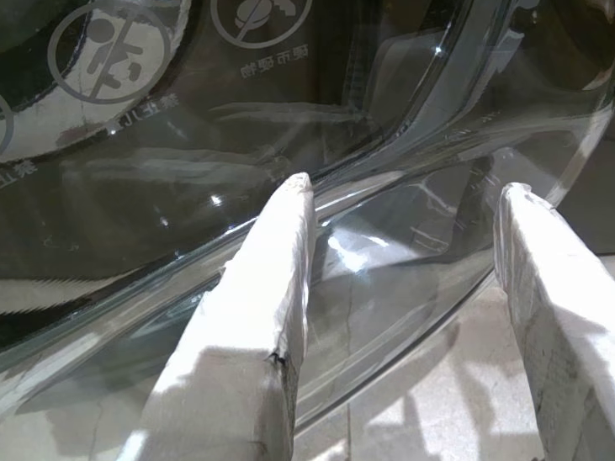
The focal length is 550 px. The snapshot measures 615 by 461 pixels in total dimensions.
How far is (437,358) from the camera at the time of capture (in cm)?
74.4

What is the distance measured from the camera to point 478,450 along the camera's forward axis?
0.683m

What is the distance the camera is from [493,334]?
75.4 cm

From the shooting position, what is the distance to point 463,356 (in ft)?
2.437

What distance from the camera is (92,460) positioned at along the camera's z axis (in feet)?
2.313

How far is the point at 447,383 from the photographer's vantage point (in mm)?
727

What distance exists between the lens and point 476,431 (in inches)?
27.29
